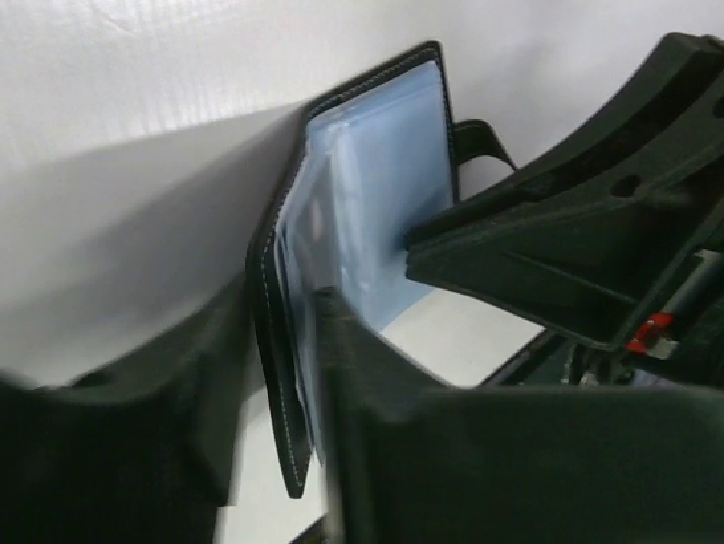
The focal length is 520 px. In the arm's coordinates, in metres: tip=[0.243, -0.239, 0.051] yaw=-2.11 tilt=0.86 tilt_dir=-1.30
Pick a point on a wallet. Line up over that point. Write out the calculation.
Wallet: at (381, 149)
Spot straight below the gripper: (281, 297)
Offset right in the picture ≈ 0.063 m
Offset up in the picture ≈ 0.034 m
Picture right, in the arm's axes = (cos(yaw), sin(yaw)) = (cos(-2.11), sin(-2.11)) = (-0.513, -0.858)
Picture up, in the arm's axes = (-sin(yaw), cos(yaw)) = (0.858, -0.513)
Move = offset right * picture right + offset up * picture up = 0.063 * (-0.513, -0.858) + 0.034 * (0.858, -0.513) = (-0.003, -0.071) m
Target = tip + move = (0.243, -0.239) + (-0.003, -0.071) = (0.240, -0.310) m
Distance to move = sqrt((-0.003)^2 + (-0.071)^2) = 0.071 m
Lined up before moving (within 0.02 m)? 0.071 >= 0.02, so no
